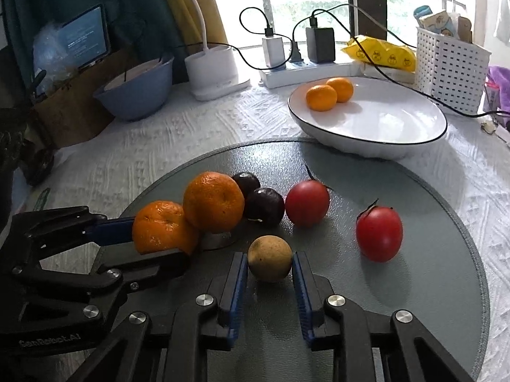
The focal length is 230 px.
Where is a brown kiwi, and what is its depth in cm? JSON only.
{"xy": [270, 258], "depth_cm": 11.2}
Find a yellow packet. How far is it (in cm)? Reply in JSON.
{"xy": [381, 53], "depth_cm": 29.1}
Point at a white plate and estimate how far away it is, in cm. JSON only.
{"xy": [381, 124], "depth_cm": 21.4}
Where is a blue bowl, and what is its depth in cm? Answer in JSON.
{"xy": [137, 88], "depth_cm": 27.9}
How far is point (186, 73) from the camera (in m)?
0.416
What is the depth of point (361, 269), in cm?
12.5
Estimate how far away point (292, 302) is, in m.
0.119
